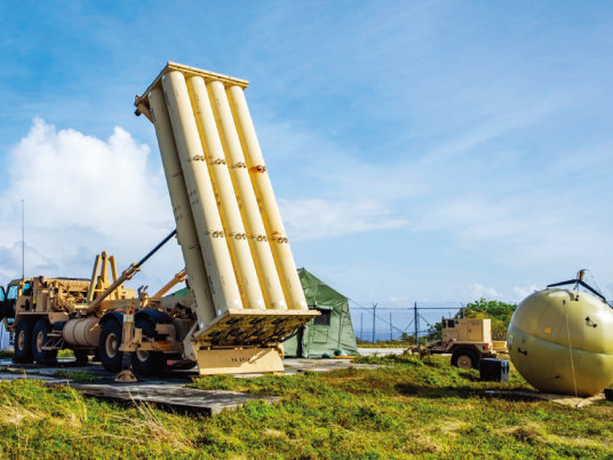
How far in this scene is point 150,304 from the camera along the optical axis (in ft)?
50.1

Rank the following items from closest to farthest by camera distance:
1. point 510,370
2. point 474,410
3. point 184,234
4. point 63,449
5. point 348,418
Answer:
point 63,449
point 348,418
point 474,410
point 184,234
point 510,370

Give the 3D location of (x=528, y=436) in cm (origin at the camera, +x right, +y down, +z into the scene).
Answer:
(298, 277, 830)

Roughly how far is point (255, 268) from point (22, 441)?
694 centimetres

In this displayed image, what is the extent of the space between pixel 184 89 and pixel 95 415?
7.90 metres

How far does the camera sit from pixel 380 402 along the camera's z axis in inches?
429

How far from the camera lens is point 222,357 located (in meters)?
13.4

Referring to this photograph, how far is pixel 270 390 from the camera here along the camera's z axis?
11600 millimetres

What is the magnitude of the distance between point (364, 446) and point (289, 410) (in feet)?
8.37

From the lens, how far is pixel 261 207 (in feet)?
46.6

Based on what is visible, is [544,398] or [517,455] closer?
[517,455]

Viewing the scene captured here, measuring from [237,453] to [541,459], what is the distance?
11.5 ft

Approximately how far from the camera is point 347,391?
484 inches

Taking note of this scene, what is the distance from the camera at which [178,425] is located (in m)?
8.21

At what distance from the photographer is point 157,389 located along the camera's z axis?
11.8m

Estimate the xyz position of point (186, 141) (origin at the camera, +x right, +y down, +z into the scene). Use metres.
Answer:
(-2.64, -1.95, 13.36)

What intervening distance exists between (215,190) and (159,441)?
23.7 feet

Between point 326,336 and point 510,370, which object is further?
point 326,336

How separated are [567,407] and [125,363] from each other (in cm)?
904

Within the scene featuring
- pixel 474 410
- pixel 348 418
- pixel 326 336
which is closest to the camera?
pixel 348 418

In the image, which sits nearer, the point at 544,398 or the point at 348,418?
the point at 348,418

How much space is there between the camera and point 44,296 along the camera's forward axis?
1943cm

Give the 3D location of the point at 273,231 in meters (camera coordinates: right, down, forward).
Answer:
(-0.75, 0.04, 13.99)
